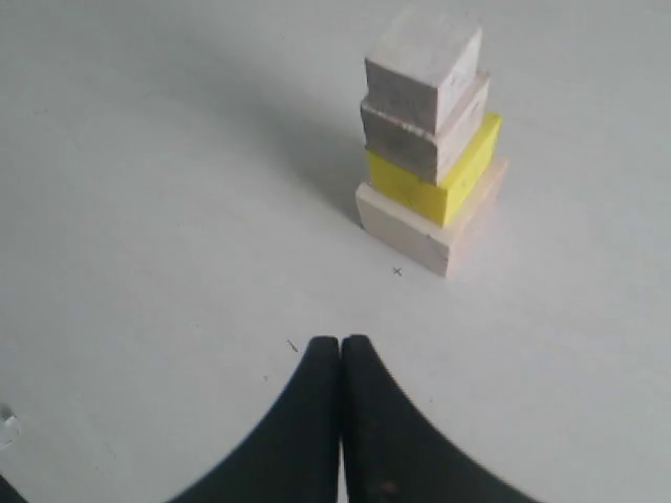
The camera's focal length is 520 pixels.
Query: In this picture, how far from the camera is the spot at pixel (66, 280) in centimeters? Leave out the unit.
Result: 48.5
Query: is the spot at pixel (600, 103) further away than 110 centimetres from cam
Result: No
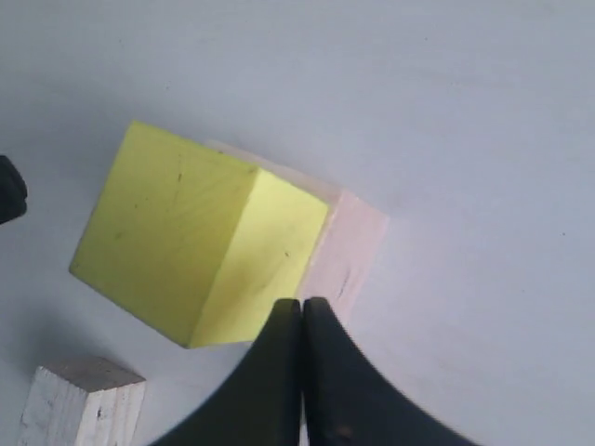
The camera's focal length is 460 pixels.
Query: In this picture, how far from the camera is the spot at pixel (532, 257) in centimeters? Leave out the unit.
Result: 23.0
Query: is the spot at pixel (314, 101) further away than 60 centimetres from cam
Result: No
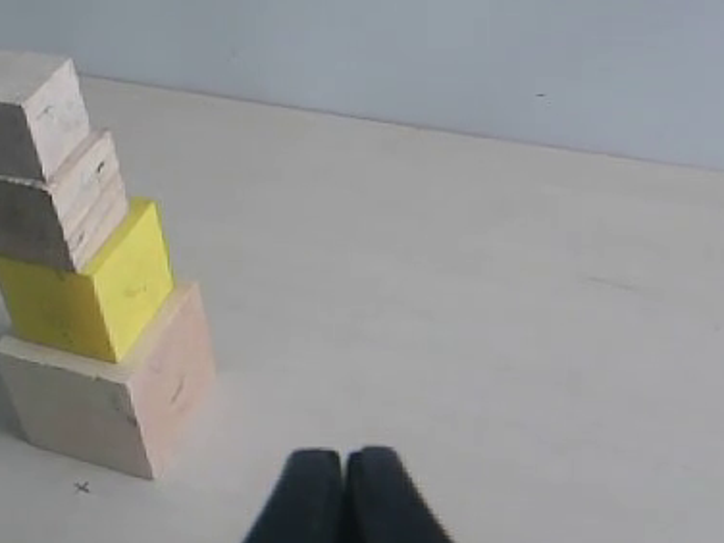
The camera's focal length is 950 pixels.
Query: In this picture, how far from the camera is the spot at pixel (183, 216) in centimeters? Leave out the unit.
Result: 68.4
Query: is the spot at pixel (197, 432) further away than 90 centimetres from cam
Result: No
